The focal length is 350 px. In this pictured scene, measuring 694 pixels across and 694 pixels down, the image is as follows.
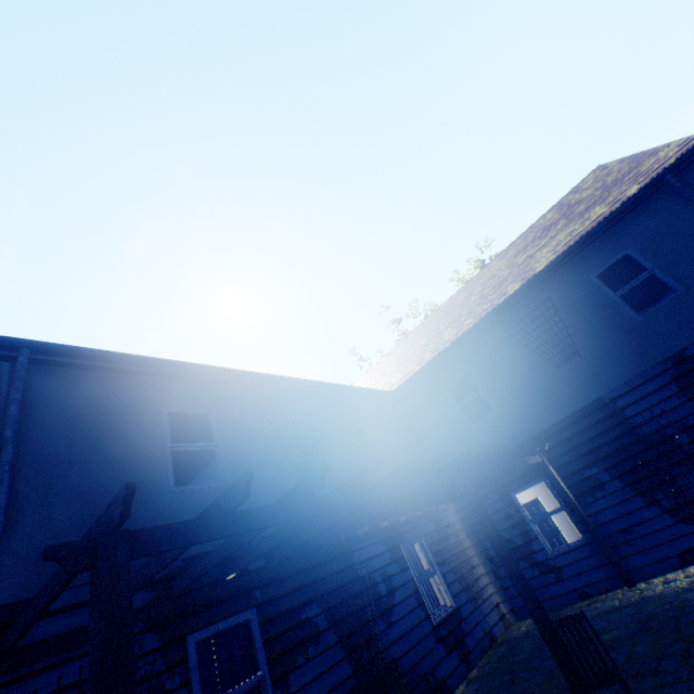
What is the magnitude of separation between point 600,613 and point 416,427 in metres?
6.03

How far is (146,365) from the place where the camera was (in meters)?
6.37

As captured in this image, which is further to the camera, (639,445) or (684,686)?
(639,445)

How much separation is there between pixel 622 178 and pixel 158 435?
44.8 feet

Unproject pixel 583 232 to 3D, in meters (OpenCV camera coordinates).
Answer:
(6.26, -3.02, 9.17)

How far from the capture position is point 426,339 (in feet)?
46.5

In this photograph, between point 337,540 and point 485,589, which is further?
point 485,589

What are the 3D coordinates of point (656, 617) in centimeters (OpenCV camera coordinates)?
(504, 440, 565)

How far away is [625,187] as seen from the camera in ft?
30.8

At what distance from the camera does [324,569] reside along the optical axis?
645 centimetres

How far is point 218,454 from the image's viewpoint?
21.6 ft

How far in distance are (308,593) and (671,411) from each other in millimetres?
8406

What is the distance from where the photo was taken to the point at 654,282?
613 inches

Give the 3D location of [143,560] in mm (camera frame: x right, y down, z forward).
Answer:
(-2783, 2917, 4750)

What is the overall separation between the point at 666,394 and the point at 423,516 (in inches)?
249

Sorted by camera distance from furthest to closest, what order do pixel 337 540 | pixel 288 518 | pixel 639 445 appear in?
1. pixel 639 445
2. pixel 337 540
3. pixel 288 518

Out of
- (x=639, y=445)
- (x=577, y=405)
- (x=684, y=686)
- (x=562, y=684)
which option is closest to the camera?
(x=684, y=686)

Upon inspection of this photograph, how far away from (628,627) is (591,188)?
1262 cm

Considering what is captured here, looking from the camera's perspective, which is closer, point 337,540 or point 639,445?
point 337,540

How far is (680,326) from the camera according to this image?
7719mm

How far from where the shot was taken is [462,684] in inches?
265

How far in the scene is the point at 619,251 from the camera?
8711 mm

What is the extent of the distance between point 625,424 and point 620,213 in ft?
16.8
